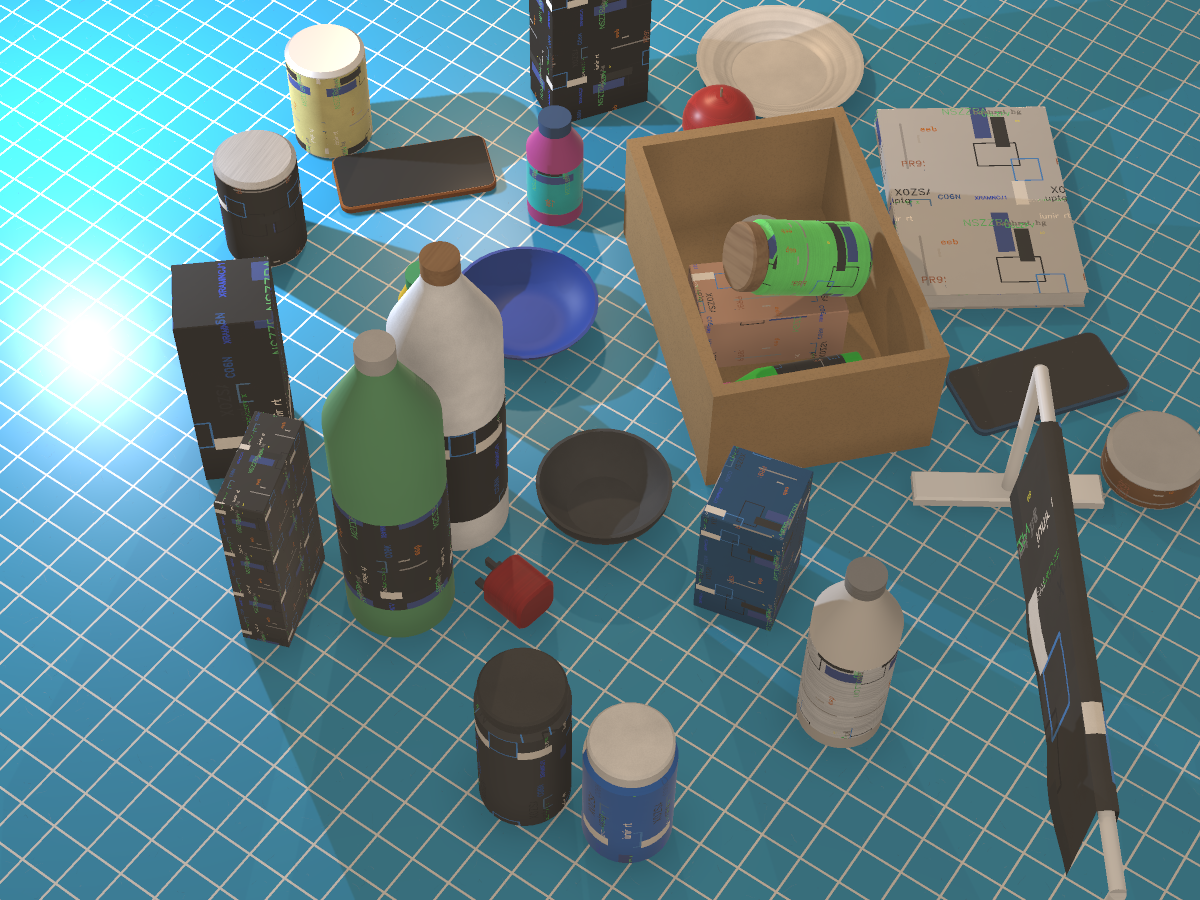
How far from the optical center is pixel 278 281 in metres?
1.928

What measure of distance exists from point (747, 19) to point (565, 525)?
66.6cm

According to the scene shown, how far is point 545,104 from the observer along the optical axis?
2.053 meters

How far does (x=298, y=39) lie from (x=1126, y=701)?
952 mm

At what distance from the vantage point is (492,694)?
1493 millimetres

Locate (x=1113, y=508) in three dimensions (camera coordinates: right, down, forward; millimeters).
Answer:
(434, 49, 1787)

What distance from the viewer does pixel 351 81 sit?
1.955 m

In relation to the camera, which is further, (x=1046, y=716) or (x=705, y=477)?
(x=705, y=477)

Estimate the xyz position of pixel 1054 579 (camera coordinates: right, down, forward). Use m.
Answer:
(0.335, 0.095, 1.558)

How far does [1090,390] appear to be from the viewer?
1854 millimetres

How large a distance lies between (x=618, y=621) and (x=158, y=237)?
0.595 metres

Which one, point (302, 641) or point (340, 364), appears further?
point (340, 364)

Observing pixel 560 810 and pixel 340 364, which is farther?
pixel 340 364

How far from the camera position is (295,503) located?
1.622 m

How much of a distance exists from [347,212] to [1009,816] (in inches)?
32.64

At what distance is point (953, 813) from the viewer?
5.283 ft

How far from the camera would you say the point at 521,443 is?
1819mm
